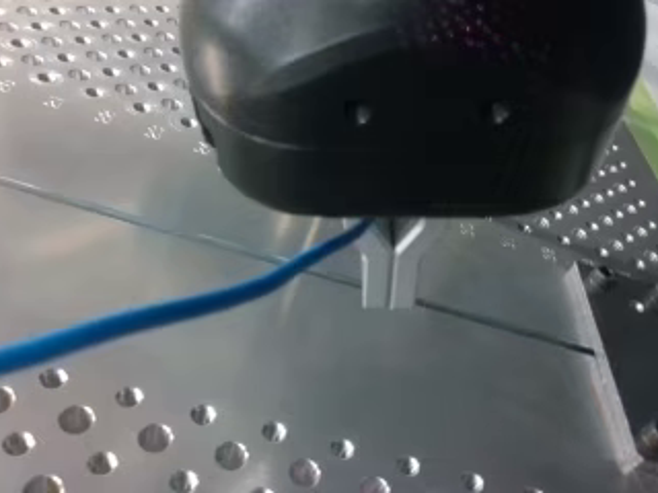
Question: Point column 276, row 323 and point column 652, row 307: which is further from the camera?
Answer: point column 652, row 307

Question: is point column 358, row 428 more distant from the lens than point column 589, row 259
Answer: no

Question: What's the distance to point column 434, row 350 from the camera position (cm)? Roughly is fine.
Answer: 21

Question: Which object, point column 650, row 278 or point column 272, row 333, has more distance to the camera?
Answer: point column 650, row 278

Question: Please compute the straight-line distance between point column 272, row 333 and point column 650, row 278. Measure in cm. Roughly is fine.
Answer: 19

